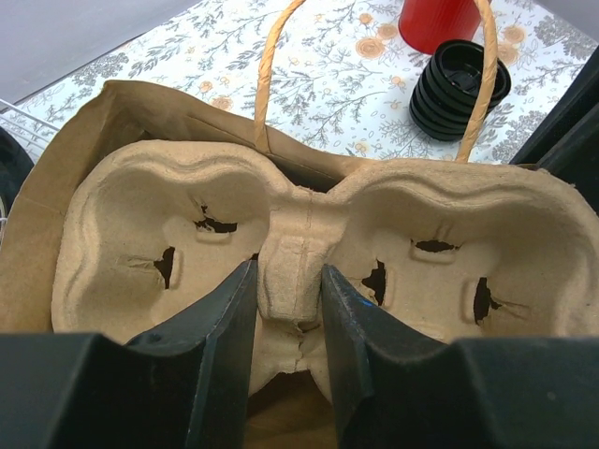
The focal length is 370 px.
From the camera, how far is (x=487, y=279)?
16.4 cm

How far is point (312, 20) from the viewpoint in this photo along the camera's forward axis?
530mm

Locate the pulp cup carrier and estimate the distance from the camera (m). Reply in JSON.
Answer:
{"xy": [281, 234], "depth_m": 0.144}

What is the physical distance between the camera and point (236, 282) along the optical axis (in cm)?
11.7

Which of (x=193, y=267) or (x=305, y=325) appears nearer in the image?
(x=305, y=325)

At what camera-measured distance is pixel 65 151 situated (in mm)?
150

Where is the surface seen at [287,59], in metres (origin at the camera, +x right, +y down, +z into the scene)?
(-0.006, -0.233, 0.505)

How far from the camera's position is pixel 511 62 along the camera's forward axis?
0.495 m

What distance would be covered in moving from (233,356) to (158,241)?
0.109 meters

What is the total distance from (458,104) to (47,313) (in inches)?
15.69

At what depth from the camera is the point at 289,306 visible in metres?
0.134

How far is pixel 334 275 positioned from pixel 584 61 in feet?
1.911

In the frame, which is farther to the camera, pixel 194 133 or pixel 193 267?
pixel 193 267

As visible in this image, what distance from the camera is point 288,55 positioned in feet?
1.667

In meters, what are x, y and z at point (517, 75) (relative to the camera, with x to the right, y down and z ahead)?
(0.302, -0.205, 0.487)

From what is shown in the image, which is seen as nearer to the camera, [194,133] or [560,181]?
[560,181]

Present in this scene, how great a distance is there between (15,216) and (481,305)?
0.201 meters

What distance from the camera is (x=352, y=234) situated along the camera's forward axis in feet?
0.513
